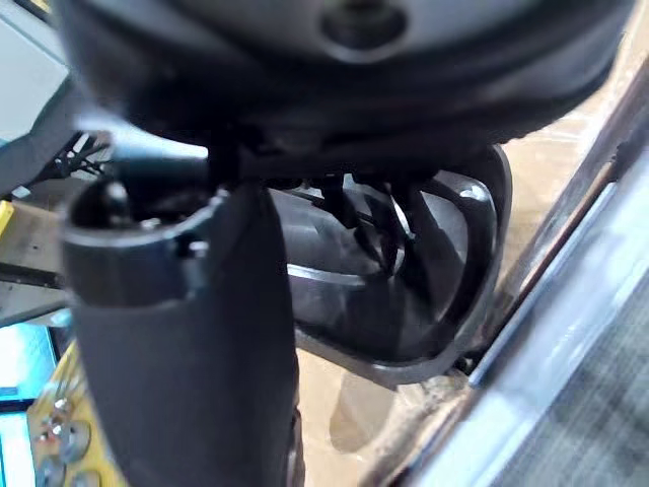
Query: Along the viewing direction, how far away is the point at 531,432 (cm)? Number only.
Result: 13.9
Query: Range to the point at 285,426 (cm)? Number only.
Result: 6.8
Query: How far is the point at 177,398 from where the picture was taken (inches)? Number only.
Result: 1.9
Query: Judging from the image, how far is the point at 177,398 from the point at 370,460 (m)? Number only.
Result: 0.151
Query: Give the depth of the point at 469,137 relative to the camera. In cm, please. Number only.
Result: 5.9
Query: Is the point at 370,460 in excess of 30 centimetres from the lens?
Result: no
